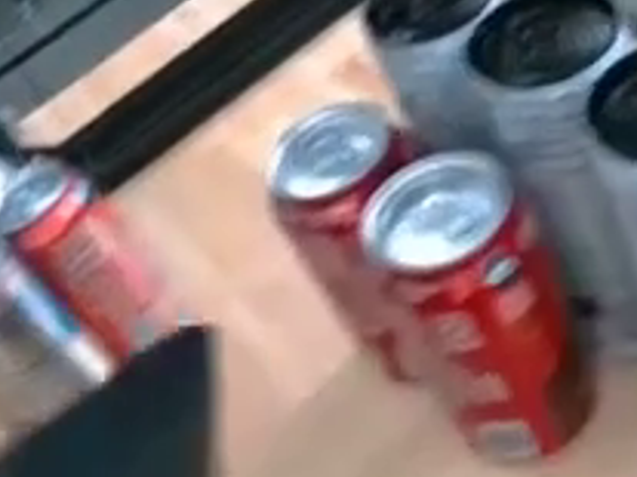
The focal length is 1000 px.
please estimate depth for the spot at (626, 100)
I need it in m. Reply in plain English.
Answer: The distance between the lens and the spot at (626, 100) is 0.300 metres.
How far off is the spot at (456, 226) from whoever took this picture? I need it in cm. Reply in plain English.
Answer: The range from the camera to the spot at (456, 226) is 34.1 centimetres.
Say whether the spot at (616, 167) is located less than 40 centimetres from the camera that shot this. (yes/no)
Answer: yes
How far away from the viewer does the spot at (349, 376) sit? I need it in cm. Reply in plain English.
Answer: In camera coordinates, the spot at (349, 376) has a depth of 48.1 centimetres.
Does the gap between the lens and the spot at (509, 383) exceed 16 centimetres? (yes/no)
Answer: yes
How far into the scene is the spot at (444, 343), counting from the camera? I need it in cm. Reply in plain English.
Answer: In camera coordinates, the spot at (444, 343) has a depth of 35.2 centimetres.
